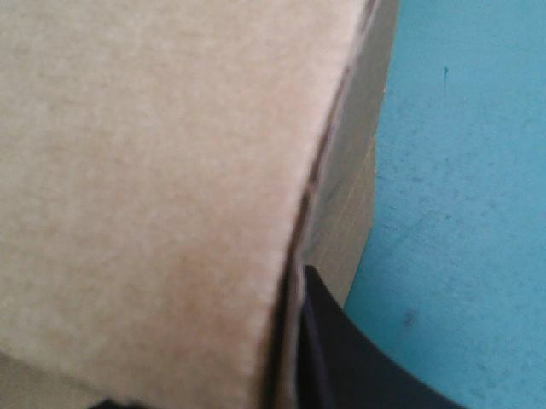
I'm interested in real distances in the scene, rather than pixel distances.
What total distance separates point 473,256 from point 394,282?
42 millimetres

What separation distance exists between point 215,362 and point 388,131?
7.69 inches

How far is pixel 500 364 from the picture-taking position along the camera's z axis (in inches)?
8.03

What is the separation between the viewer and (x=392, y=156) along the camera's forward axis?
0.783 ft

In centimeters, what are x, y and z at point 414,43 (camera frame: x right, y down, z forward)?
(8.4, -8.3, 25.1)

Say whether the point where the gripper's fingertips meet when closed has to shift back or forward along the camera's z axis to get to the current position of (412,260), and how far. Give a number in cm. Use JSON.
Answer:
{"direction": "forward", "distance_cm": 10.1}

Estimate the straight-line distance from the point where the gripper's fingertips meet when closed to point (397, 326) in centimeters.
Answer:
12.2

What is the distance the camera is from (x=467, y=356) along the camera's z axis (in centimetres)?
20.8

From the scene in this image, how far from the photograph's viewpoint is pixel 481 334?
0.209 metres

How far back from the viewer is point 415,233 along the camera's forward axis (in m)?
0.226

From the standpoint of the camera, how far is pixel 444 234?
22.3 cm

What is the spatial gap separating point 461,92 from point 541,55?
0.045m

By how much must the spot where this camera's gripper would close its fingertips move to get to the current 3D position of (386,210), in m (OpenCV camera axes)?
(0.062, -0.018, 0.110)

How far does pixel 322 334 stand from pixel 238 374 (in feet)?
0.070

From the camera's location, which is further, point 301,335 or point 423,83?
point 423,83

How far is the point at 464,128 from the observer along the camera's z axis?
234 mm

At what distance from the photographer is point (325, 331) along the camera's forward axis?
8.4 cm

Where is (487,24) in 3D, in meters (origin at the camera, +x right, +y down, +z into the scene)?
(0.124, -0.092, 0.244)

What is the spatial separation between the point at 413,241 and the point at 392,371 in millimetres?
165

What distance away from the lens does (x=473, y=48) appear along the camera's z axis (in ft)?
0.796

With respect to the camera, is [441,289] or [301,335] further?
[441,289]

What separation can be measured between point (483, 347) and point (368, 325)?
0.055 m

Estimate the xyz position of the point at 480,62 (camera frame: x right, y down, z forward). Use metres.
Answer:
(0.118, -0.069, 0.240)

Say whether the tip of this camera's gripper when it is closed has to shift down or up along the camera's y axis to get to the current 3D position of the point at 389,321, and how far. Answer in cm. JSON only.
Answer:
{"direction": "down", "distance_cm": 3.9}
